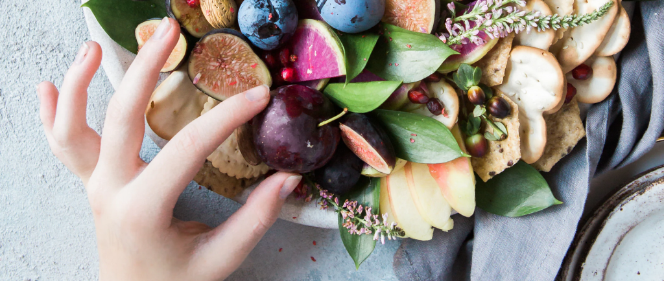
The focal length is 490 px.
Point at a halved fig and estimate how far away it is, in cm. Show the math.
Pixel: (225, 65)
Endpoints: (191, 55), (272, 78)
Apparent span = sqrt((272 - 191)**2 + (78 - 55)**2) = 84 px
True span ~ 5.1 cm
Depth = focal length * true span / apparent span = 490 * 5.1 / 84 = 29.8 cm
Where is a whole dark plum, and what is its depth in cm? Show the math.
Pixel: (296, 130)
Endpoints: (287, 171), (305, 86)
Apparent span = sqrt((305 - 287)**2 + (171 - 86)**2) = 87 px
True span ~ 4.9 cm
Depth = focal length * true span / apparent span = 490 * 4.9 / 87 = 27.6 cm
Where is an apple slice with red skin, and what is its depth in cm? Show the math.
Pixel: (457, 180)
Endpoints: (452, 128), (463, 215)
Apparent span = sqrt((463 - 452)**2 + (215 - 128)**2) = 88 px
True span ~ 5.6 cm
Depth = focal length * true span / apparent span = 490 * 5.6 / 88 = 31.2 cm
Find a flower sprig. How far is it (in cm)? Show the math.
Pixel: (360, 217)
Endpoints: (307, 184), (403, 237)
Apparent span = sqrt((403 - 307)**2 + (237 - 184)**2) = 110 px
True span ~ 7.0 cm
Depth = focal length * true span / apparent span = 490 * 7.0 / 110 = 31.2 cm
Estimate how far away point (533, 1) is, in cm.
28.8
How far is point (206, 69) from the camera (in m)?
0.30
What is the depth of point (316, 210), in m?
0.33
